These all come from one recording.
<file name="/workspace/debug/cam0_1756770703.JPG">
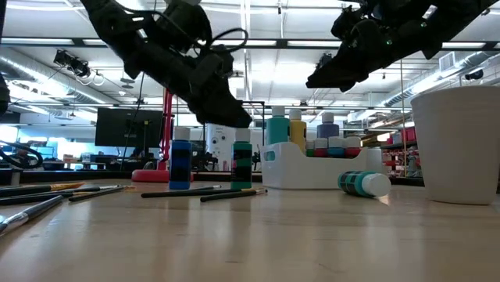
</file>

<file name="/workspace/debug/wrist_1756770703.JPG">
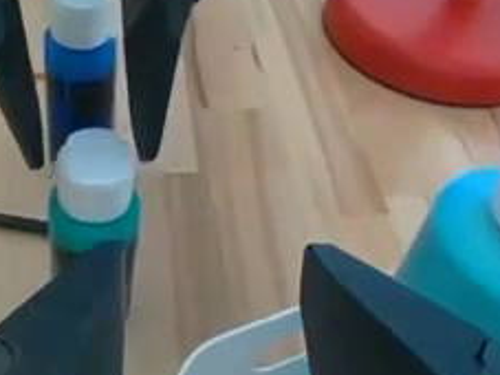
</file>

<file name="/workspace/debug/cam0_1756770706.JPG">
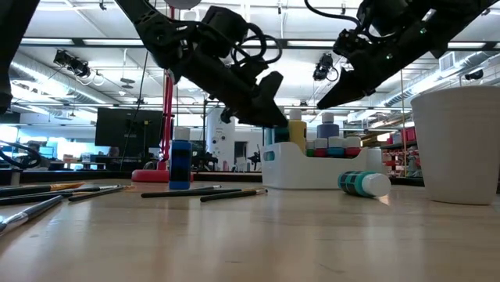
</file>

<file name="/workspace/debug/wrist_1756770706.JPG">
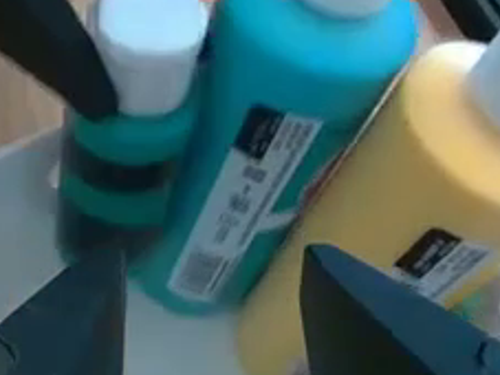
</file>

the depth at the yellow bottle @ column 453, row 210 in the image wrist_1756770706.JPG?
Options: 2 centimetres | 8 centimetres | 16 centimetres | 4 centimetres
16 centimetres
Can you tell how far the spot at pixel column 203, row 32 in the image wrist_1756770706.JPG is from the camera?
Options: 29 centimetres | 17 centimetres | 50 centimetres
17 centimetres
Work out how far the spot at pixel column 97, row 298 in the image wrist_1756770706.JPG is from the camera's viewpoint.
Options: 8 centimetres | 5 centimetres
8 centimetres
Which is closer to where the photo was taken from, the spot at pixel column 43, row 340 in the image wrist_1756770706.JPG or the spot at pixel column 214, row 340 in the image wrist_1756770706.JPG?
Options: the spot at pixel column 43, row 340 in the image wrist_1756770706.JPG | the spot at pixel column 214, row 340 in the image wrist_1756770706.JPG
the spot at pixel column 43, row 340 in the image wrist_1756770706.JPG
